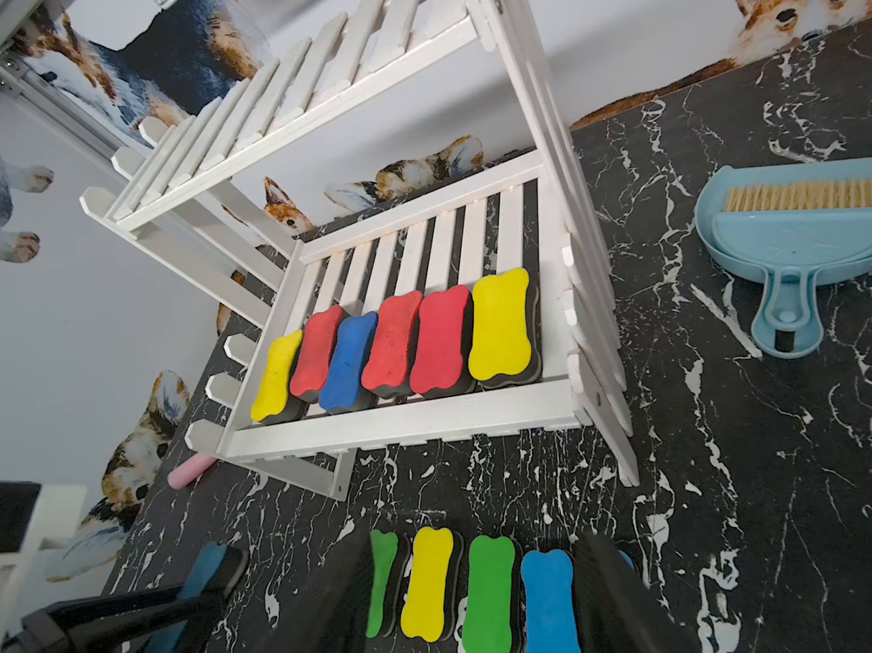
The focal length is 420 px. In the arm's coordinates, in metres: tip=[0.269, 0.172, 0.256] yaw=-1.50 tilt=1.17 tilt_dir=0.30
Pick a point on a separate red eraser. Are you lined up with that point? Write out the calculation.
Separate red eraser: at (317, 347)
Going straight down, the gripper lands at: (657, 622)
Gap right in the image ~ -0.186 m
Gap up in the image ~ 0.158 m
Image right, in the arm's axes = (cos(yaw), sin(yaw)) = (cos(-1.50), sin(-1.50)) = (0.071, -0.997)
Image up, in the arm's axes = (-sin(yaw), cos(yaw)) = (0.997, 0.071)
Move = gap right * image right + gap up * image up = -0.186 * (0.071, -0.997) + 0.158 * (0.997, 0.071) = (0.144, 0.197) m
New position = tip + move = (0.269, 0.172) + (0.144, 0.197) = (0.413, 0.369) m
Distance to move = sqrt(0.144**2 + 0.197**2) = 0.244 m
Lined up (within 0.02 m)? 0.244 >= 0.02, so no
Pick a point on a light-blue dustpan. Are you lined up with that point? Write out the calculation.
Light-blue dustpan: at (794, 251)
Going straight down, the gripper lands at: (657, 622)
Gap right in the image ~ 0.156 m
Gap up in the image ~ 0.216 m
Image right, in the arm's axes = (cos(yaw), sin(yaw)) = (cos(-1.50), sin(-1.50)) = (0.071, -0.997)
Image up, in the arm's axes = (-sin(yaw), cos(yaw)) = (0.997, 0.071)
Move = gap right * image right + gap up * image up = 0.156 * (0.071, -0.997) + 0.216 * (0.997, 0.071) = (0.226, -0.140) m
New position = tip + move = (0.269, 0.172) + (0.226, -0.140) = (0.495, 0.032) m
Distance to move = sqrt(0.226**2 + (-0.140)**2) = 0.266 m
Lined up (within 0.02 m)? 0.266 >= 0.02, so no
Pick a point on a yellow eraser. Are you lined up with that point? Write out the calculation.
Yellow eraser: at (276, 383)
Going straight down, the gripper lands at: (657, 622)
Gap right in the image ~ -0.224 m
Gap up in the image ~ 0.138 m
Image right, in the arm's axes = (cos(yaw), sin(yaw)) = (cos(-1.50), sin(-1.50)) = (0.071, -0.997)
Image up, in the arm's axes = (-sin(yaw), cos(yaw)) = (0.997, 0.071)
Move = gap right * image right + gap up * image up = -0.224 * (0.071, -0.997) + 0.138 * (0.997, 0.071) = (0.122, 0.233) m
New position = tip + move = (0.269, 0.172) + (0.122, 0.233) = (0.391, 0.405) m
Distance to move = sqrt(0.122**2 + 0.233**2) = 0.263 m
Lined up (within 0.02 m)? 0.263 >= 0.02, so no
